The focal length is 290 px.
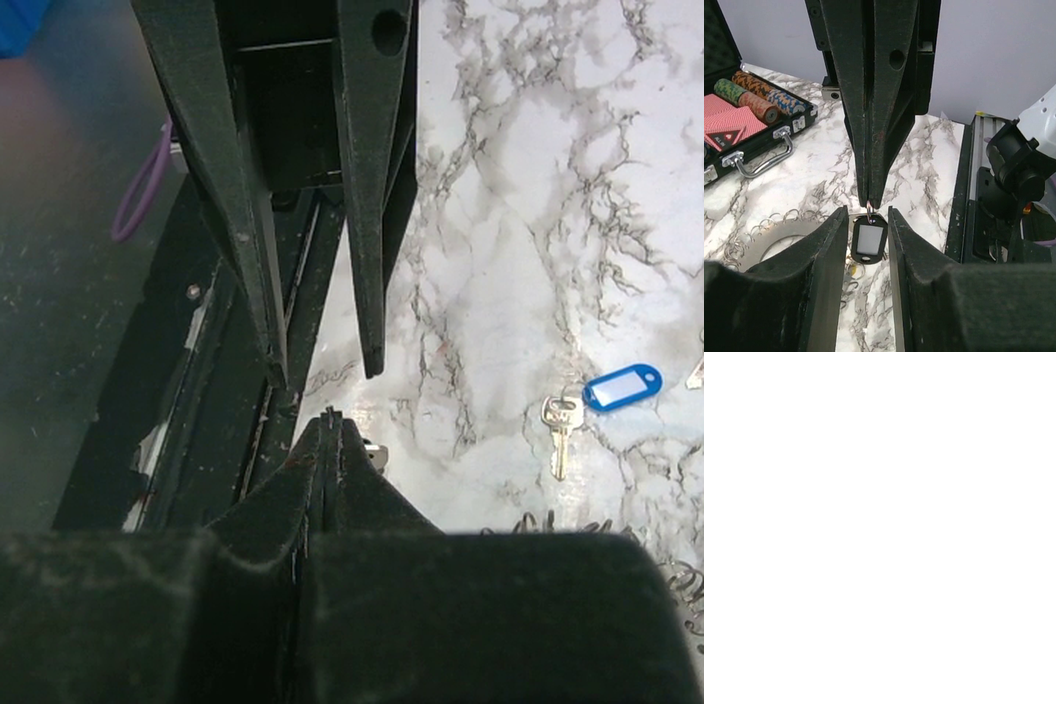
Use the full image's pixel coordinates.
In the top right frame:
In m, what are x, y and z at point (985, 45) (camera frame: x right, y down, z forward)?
(0.218, -0.271, 0.594)

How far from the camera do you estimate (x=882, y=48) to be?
0.472ft

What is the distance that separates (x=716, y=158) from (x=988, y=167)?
466mm

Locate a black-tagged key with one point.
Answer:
(867, 240)

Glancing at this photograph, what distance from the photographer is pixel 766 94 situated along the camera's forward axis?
1.804 ft

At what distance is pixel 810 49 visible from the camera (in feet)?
2.298

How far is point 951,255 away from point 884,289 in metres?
0.113

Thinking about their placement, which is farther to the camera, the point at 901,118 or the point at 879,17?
the point at 901,118

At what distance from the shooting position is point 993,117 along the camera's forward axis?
69.0 centimetres

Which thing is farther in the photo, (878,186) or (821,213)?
(821,213)

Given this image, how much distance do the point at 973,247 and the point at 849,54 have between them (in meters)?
0.346

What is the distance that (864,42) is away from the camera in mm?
146

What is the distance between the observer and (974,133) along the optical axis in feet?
2.099

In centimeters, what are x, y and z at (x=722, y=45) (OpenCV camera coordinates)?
(-32.3, -26.8, 58.6)

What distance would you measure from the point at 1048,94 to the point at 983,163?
0.736 feet

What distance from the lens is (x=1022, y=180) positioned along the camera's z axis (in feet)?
1.194

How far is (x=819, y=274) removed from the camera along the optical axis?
0.079 meters

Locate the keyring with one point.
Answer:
(769,233)

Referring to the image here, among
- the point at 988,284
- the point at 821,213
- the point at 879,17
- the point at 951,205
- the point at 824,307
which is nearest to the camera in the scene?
the point at 988,284

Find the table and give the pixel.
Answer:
(827, 168)
